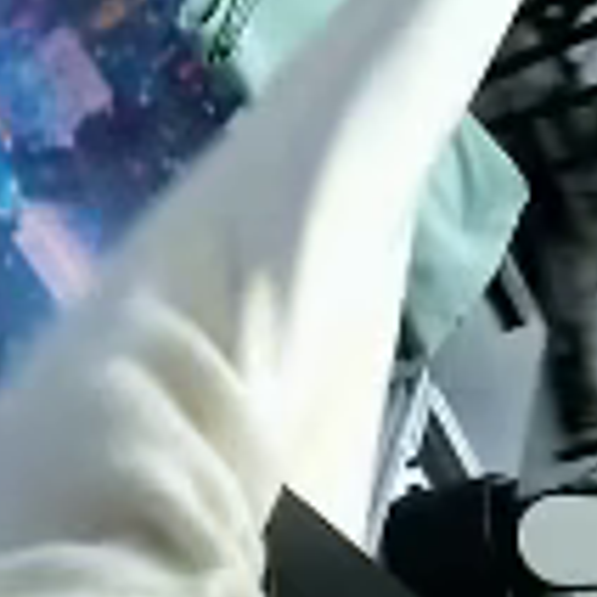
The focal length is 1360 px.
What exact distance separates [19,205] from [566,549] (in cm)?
37.9

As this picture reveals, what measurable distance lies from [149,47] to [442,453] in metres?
0.372

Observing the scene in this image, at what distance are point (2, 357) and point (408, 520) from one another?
0.343 metres

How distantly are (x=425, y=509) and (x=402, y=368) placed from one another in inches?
6.71

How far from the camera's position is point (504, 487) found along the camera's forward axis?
0.829m

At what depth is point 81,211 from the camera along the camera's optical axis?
68.6 centimetres

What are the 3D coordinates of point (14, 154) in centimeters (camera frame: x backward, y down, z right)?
(-64.9, -6.9, -13.7)

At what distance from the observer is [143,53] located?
79.0cm

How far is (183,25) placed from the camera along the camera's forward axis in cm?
84.4

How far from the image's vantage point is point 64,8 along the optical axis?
73.0 cm

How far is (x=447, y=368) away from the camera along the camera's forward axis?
42.16 inches

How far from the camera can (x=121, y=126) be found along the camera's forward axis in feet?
2.441

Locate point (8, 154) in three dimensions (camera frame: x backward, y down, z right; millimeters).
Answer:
(-646, -69, -139)

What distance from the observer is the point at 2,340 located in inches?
23.53

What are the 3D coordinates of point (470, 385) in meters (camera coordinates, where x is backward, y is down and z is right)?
(-1.104, 0.071, 0.139)

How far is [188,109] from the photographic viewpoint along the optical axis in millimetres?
818
